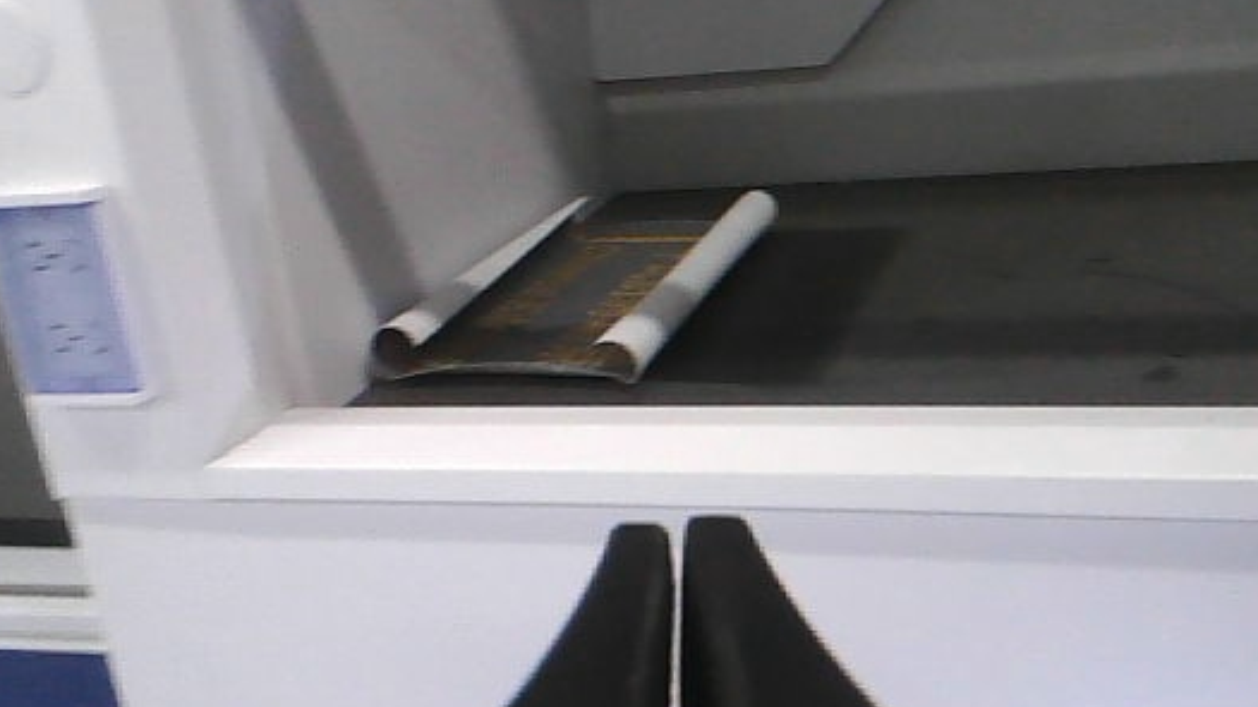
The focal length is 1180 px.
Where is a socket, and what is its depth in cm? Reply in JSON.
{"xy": [61, 300], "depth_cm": 60.8}
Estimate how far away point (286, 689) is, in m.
0.678
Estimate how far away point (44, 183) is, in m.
0.595
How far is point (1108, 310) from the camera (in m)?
0.752
